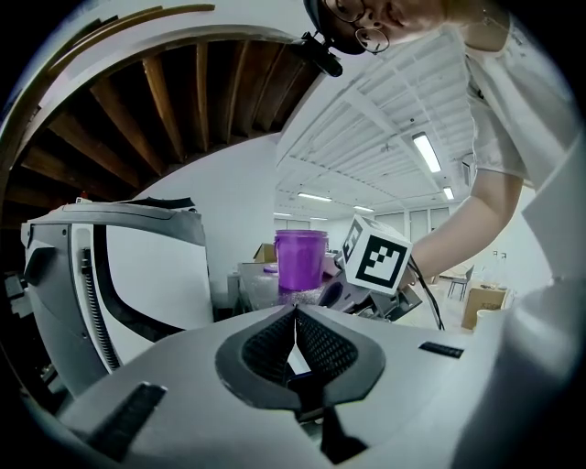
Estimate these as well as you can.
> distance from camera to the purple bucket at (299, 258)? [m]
0.36
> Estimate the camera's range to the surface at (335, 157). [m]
2.51
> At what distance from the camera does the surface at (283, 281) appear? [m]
0.39
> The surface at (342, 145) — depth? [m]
2.10
